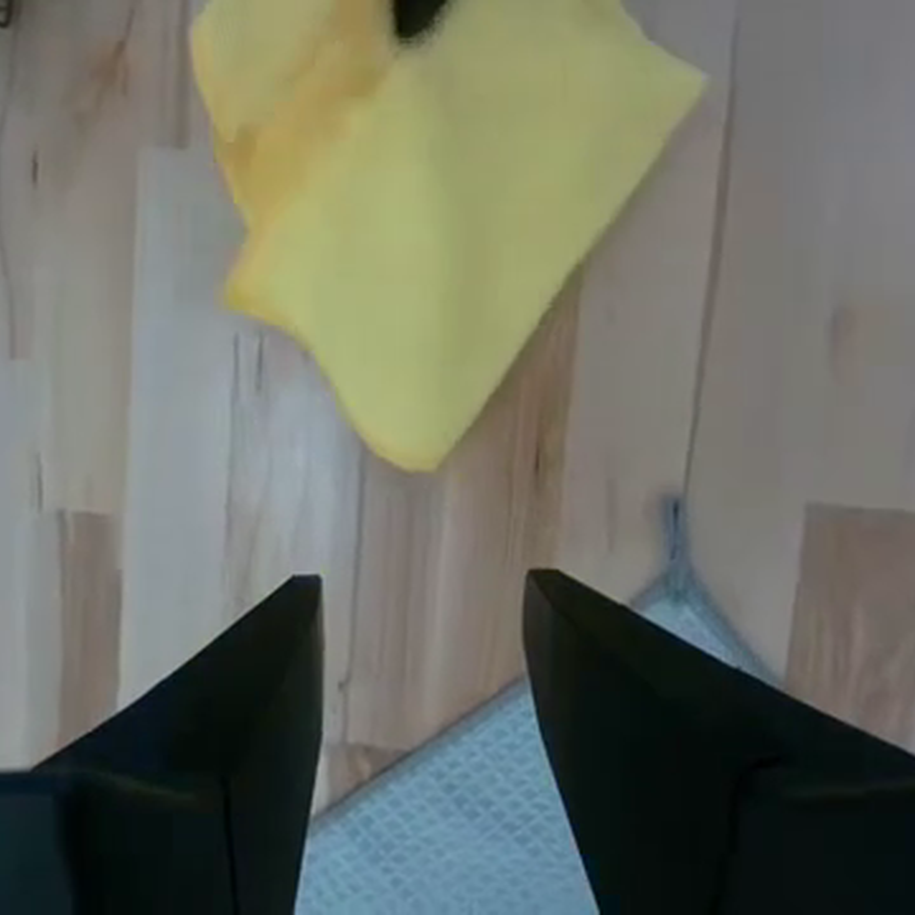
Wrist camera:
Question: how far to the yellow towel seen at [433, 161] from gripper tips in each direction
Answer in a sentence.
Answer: Seen from the gripper's frame, the fingertips reach the yellow towel seen at [433, 161] by moving 2.1 cm right, 5.7 cm up and 21.4 cm forward.

